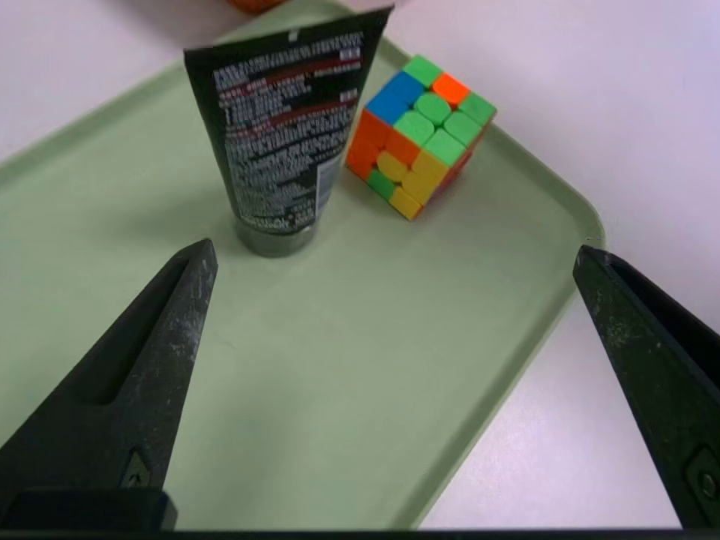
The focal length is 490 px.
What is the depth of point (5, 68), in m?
0.281
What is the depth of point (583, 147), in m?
0.350
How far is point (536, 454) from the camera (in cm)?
25.1
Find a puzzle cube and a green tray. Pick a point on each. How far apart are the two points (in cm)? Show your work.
Puzzle cube: at (425, 118), depth ≈ 25.2 cm
Green tray: at (375, 334), depth ≈ 25.8 cm
Offset across the image ≈ 11.6 cm
Depth offset = 25.8 − 25.2 = 0.6 cm
Distance = √(offset across the image² + depth offset²) = √(11.6² + 0.6²) = 11.6 cm
